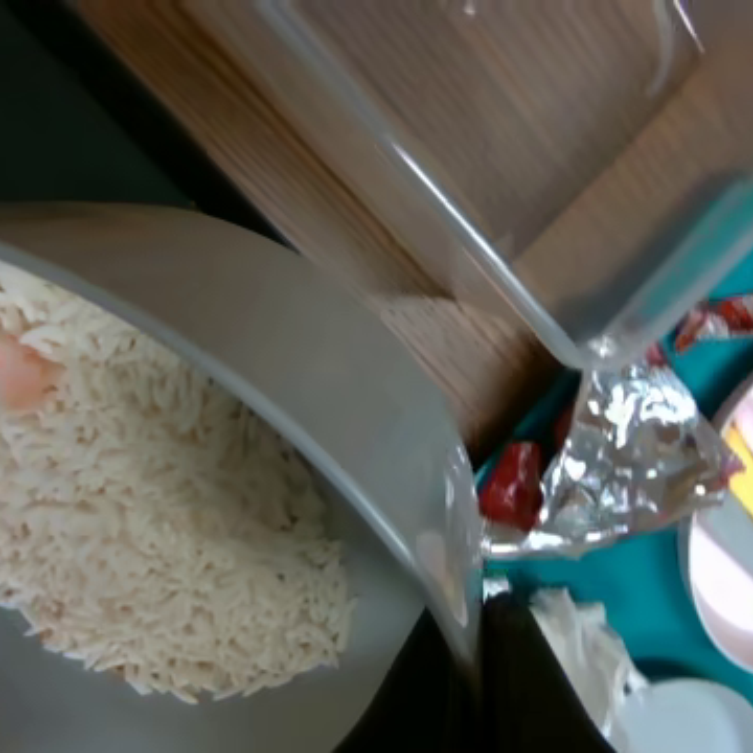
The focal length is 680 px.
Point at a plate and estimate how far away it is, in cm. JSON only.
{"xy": [747, 620], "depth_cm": 36.4}
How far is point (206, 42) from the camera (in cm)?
22.5
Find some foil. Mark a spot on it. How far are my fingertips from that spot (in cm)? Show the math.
Where the fingertips would meet: at (469, 619), depth ≈ 9.5 cm
Foil: at (645, 463), depth ≈ 28.8 cm
Ahead = object depth − fingertip depth = 28.8 − 9.5 = 19.3 cm
Right of the fingertips ≈ 7.2 cm
Down from the fingertips ≈ 0.2 cm
Total distance = √(ahead² + right² + down²) = √(19.3² + 7.2² + 0.2²) = 20.6 cm
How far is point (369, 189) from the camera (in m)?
0.252
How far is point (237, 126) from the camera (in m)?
0.232
